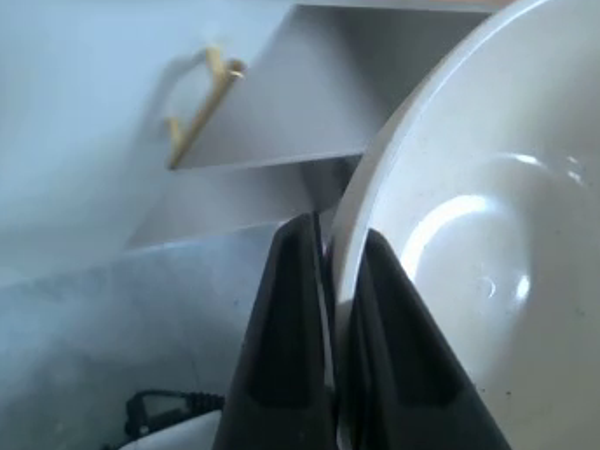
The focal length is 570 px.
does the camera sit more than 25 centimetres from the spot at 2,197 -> Yes.
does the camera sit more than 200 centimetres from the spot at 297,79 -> No.
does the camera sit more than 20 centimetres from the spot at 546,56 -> No.
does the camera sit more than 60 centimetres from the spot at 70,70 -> No.
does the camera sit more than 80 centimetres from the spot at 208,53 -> No.
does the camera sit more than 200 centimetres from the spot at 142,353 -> No.
